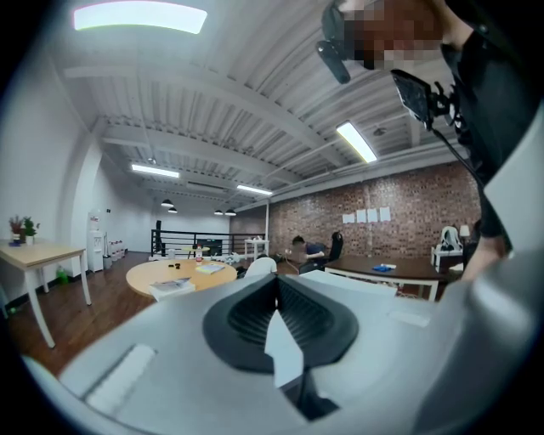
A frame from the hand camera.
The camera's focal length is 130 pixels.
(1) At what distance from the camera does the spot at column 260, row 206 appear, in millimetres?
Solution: 5538 mm or so.
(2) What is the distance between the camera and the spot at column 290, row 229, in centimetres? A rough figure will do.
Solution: Roughly 439 cm from the viewpoint.
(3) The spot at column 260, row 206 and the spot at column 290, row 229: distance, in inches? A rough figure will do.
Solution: Looks like 72 in.
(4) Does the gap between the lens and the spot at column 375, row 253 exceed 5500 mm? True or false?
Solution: false
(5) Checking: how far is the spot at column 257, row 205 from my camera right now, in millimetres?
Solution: The spot at column 257, row 205 sits about 5420 mm away.
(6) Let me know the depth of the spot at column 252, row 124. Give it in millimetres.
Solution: Looks like 1948 mm.
